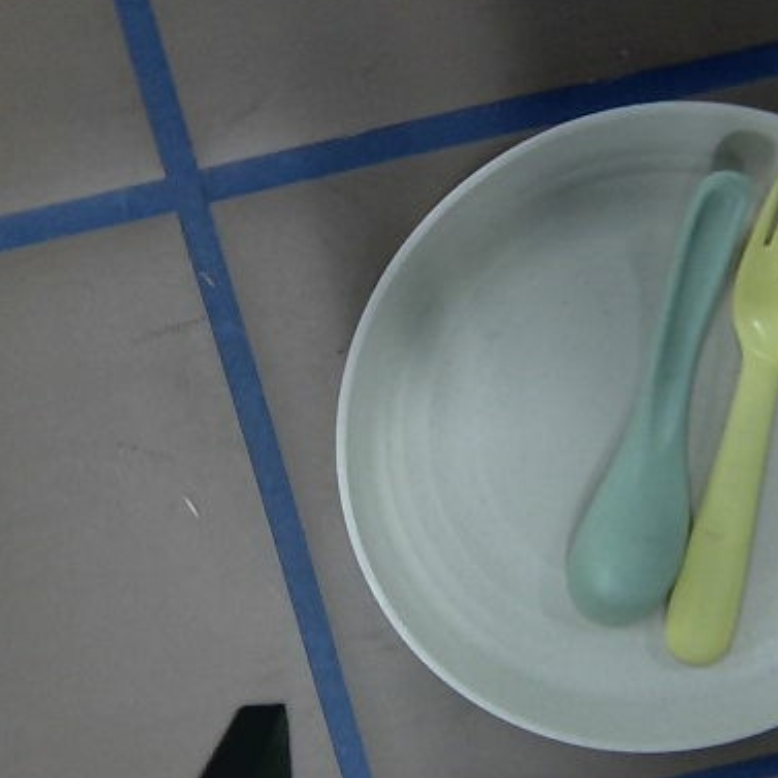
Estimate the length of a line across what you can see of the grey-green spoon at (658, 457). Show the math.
Real size ≈ 13.3 cm
Opposite edges: (602, 621), (750, 194)
Apparent size = √((750 - 602)² + (621 - 194)²) = 452 px
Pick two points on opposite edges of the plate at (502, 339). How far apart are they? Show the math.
Real size ≈ 19.1 cm
Opposite edges: (665, 104), (665, 750)
Apparent size = 750 - 104 = 646 px
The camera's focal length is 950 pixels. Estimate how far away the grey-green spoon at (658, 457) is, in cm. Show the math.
Depth = focal length × real size / apparent size = 950 × 13.3 / 452 = 28.0 cm
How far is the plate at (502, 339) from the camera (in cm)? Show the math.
Depth = focal length × real size / apparent size = 950 × 19.1 / 646 = 28.1 cm
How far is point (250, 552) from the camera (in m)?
0.284
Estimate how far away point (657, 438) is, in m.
0.280
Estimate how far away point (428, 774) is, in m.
0.310
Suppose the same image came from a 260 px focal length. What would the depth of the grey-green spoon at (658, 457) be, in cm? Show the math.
Depth = focal length × real size / apparent size = 260 × 13.3 / 452 = 7.7 cm
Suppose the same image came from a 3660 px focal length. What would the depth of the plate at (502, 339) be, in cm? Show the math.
Depth = focal length × real size / apparent size = 3660 × 19.1 / 646 = 108.2 cm
